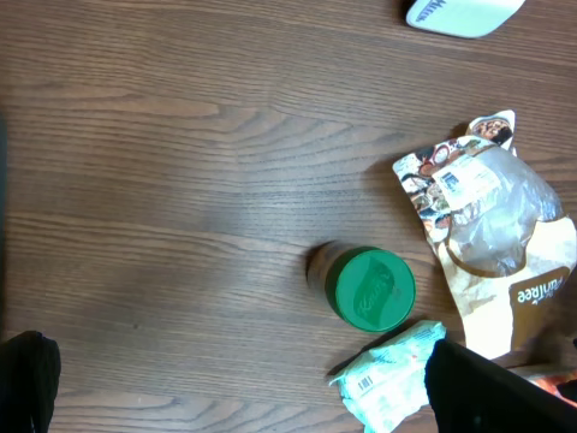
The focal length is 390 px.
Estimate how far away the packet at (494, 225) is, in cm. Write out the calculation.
True span ≈ 19.5 cm
Edges: (458, 138), (539, 330)
Span in the image = √((539 - 458)² + (330 - 138)²) = 208 px
Distance = focal length × true span / span in the image = 390 × 19.5 / 208 = 36.6 cm
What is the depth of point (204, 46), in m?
0.370
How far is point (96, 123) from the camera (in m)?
0.362
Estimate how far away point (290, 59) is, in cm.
37.7
